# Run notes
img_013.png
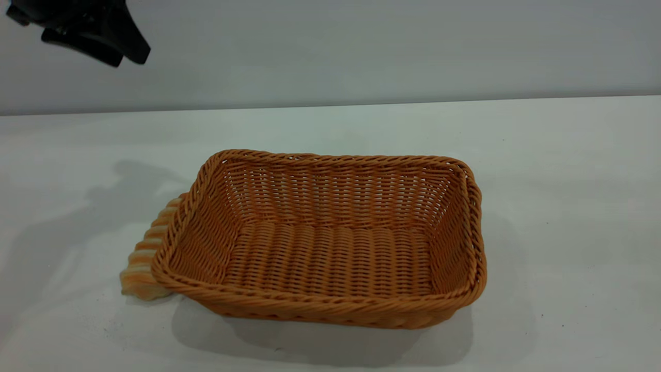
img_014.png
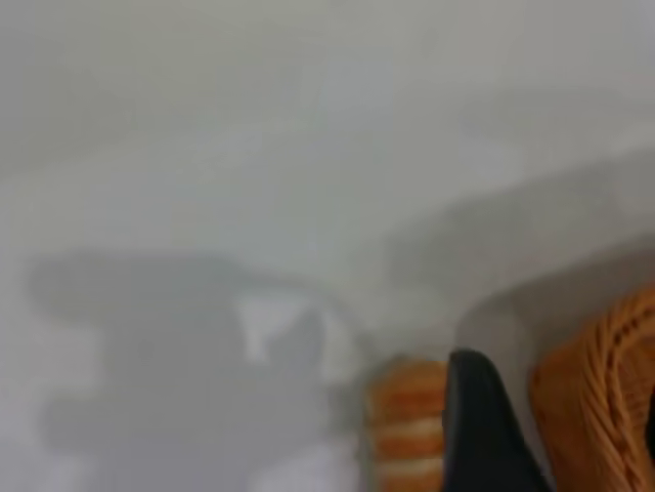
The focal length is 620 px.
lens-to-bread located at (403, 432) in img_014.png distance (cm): 28.6
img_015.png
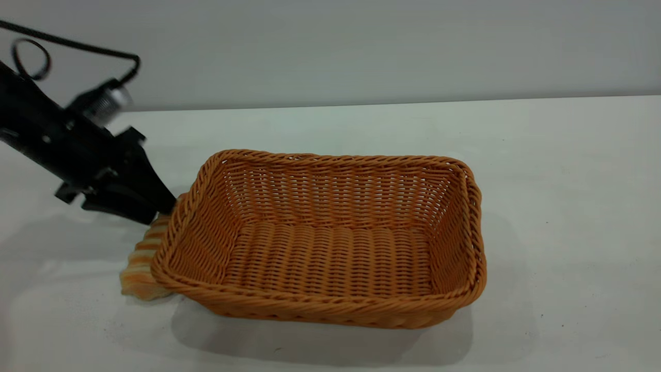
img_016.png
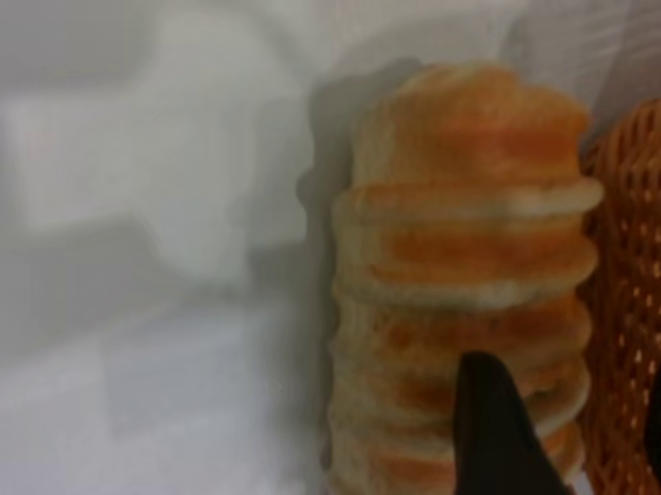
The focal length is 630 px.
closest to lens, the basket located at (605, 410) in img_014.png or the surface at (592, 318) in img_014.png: basket located at (605, 410) in img_014.png
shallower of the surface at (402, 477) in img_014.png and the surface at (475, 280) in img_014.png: surface at (402, 477) in img_014.png
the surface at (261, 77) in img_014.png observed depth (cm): 33.7
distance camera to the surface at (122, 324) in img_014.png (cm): 29.7
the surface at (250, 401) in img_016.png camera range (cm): 15.4
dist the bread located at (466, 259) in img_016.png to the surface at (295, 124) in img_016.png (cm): 5.1
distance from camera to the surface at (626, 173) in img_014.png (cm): 37.5
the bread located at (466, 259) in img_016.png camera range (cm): 12.9
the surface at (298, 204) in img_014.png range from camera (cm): 32.8
